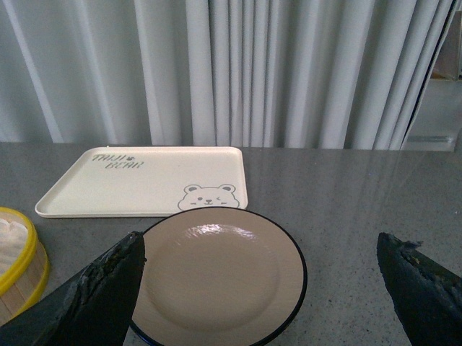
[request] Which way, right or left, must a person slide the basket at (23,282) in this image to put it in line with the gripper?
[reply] right
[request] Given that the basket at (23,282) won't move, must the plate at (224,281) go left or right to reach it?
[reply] left
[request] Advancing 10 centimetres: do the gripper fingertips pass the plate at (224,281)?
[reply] no
